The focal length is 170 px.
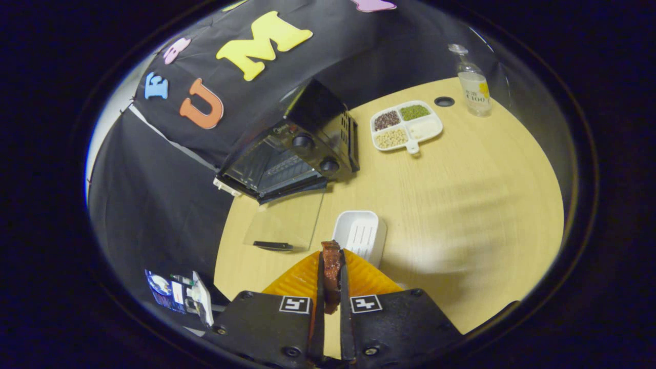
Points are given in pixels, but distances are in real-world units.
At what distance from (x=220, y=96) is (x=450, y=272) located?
98.3 centimetres

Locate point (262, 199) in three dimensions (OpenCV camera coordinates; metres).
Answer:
(-0.223, 0.046, 0.487)

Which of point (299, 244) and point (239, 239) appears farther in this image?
point (239, 239)

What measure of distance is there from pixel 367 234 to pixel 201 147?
106.0 centimetres

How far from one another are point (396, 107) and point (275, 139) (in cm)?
34.3

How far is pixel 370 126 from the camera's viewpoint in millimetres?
393

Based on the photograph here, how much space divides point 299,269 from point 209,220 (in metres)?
0.93

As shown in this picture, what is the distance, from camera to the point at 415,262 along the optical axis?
0.611 ft

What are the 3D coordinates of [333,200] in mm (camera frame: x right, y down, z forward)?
(3, 35, 366)

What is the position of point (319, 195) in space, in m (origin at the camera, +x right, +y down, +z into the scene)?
(-0.032, 0.022, 0.404)

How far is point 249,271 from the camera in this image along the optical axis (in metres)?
0.39

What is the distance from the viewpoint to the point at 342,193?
1.184 ft

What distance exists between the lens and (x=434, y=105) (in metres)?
0.32

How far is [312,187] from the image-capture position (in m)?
0.38

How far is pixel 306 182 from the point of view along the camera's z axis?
1.279ft

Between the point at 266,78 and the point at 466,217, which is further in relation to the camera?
the point at 266,78

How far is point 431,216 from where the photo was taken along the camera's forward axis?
0.21m

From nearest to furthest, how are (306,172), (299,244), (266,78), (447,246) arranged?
(447,246), (299,244), (306,172), (266,78)

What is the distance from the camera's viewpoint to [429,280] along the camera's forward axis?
15.5 centimetres

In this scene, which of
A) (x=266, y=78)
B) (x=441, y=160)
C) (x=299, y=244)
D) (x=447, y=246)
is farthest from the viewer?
(x=266, y=78)

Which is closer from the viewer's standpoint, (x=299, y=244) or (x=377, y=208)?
(x=377, y=208)

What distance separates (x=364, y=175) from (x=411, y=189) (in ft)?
0.39

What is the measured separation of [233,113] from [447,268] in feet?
3.04
